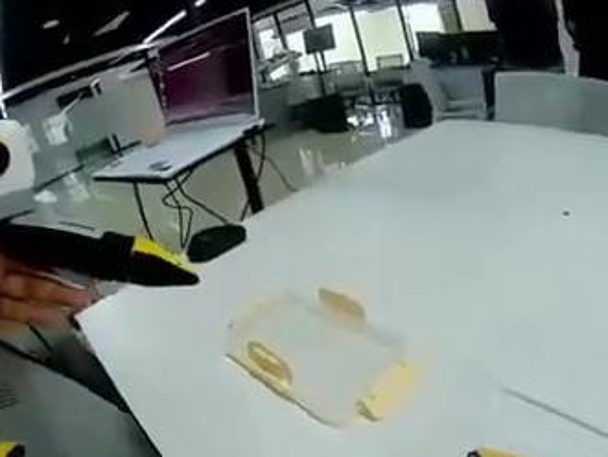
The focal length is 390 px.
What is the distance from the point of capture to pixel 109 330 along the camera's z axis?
0.45 meters

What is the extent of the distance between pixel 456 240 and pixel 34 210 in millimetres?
477

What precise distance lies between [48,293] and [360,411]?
250mm

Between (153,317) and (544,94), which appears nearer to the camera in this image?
(153,317)

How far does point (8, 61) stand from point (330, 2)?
4.59m

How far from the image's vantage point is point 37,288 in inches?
8.43

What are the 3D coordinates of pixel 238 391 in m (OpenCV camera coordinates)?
(-0.056, 0.148, 0.327)

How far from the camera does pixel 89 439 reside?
0.790 feet

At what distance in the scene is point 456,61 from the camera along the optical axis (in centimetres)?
432.1

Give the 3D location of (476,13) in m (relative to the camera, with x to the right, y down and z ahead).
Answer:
(2.419, -2.876, 4.286)

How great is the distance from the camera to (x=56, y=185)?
4.23m

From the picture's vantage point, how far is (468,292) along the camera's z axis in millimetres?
395

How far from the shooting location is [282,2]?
16.764 ft

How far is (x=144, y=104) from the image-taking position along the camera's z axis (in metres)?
4.91

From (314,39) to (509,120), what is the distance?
432.7 centimetres

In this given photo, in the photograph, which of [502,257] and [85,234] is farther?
[502,257]

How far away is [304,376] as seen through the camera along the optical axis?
0.33m

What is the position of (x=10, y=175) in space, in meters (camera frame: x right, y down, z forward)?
(-0.173, -0.036, 0.183)

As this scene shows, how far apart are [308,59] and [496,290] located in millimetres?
5445

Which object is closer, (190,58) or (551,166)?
(551,166)

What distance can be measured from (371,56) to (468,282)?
556.2 cm

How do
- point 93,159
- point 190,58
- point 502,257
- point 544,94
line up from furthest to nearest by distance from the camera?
point 93,159 > point 544,94 > point 190,58 > point 502,257

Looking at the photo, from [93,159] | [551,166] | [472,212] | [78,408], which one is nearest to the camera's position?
[78,408]
